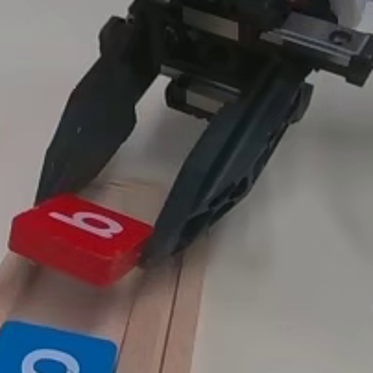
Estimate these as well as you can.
**What's the range from the camera to the point at [152, 17] in mm?**
242 mm

**Now find how far the point at [15, 152] is from the point at [132, 174]. (Unit: mm)**
49 mm

**Along the viewing direction, how far away is the point at [185, 355] in mm?**
193 mm

